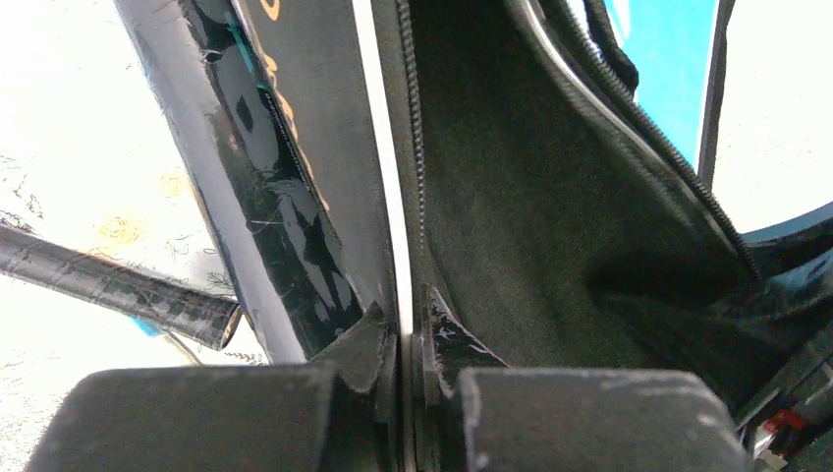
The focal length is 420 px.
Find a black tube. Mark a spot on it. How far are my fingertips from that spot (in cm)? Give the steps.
Where the fingertips would meet: at (412, 294), depth ≈ 14.9 cm
Black tube: at (50, 265), depth ≈ 23.4 cm
Forward = object depth − fingertip depth = 23.4 − 14.9 = 8.5 cm
Right of the fingertips ≈ -20.4 cm
Down from the fingertips ≈ -0.5 cm
Total distance = √(forward² + right² + down²) = √(8.5² + (-20.4)² + (-0.5)²) = 22.1 cm
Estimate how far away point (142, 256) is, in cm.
27.1
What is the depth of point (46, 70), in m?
0.269
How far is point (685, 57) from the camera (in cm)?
35.9
